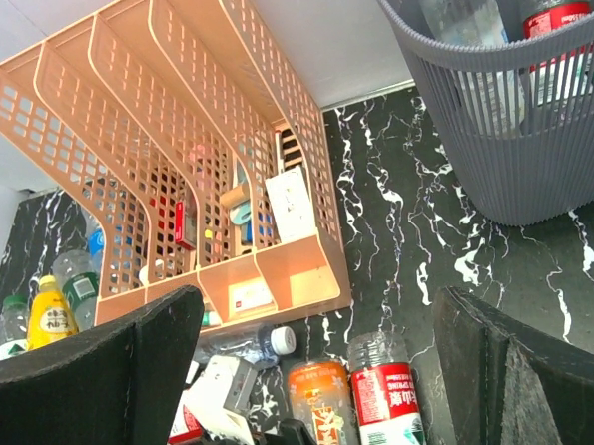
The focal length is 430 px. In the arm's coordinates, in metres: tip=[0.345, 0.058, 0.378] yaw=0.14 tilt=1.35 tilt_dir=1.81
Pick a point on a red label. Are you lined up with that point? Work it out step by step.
Red label: pixel (384, 389)
Going straight down, the gripper lands at: (466, 399)
Error right in the image ≈ -0.069 m
Error up in the image ≈ 0.007 m
Image right, in the arm's axes = (cos(yaw), sin(yaw)) = (cos(0.14), sin(0.14)) = (0.990, 0.140)
Image up, in the arm's axes = (-sin(yaw), cos(yaw)) = (-0.140, 0.990)
Move = error right × image right + error up × image up = -0.069 × (0.990, 0.140) + 0.007 × (-0.140, 0.990) = (-0.069, -0.003) m
Goal = tip + move = (0.345, 0.058) + (-0.069, -0.003) = (0.276, 0.055) m
Distance to move = √((-0.069)² + (-0.003)²) = 0.069 m
Lined up (within 0.02 m)? 0.069 ≥ 0.02, so no
